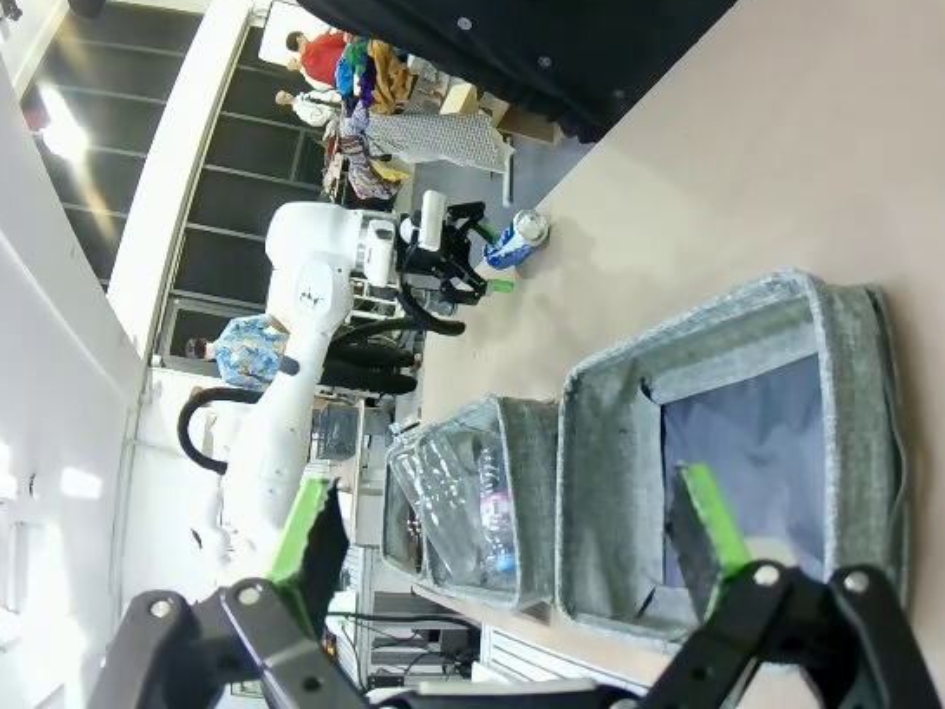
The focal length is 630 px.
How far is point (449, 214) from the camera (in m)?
0.830
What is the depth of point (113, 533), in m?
4.432
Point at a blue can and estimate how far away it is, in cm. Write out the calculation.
Pixel: (526, 231)
Edges: (492, 266), (542, 215)
Span in the image = √((542 − 492)² + (266 − 215)²) = 71 px
Actual span ≈ 10.3 cm
Distance from the camera = focal length × actual span / span in the image = 630 × 10.3 / 71 = 91.4 cm
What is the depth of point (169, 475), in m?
5.090
